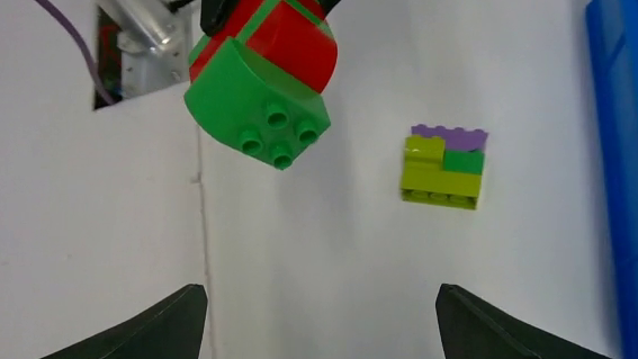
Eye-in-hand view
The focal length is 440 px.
Question: Suppose a half-photo thumbnail must exclude the part of the blue tray at column 636, row 61. Which half, left or right, should it show?
Answer: Left

Question: Which way should the camera pan to bring the purple lego at column 458, row 138 to the centre of the view, left or right?
Answer: Right

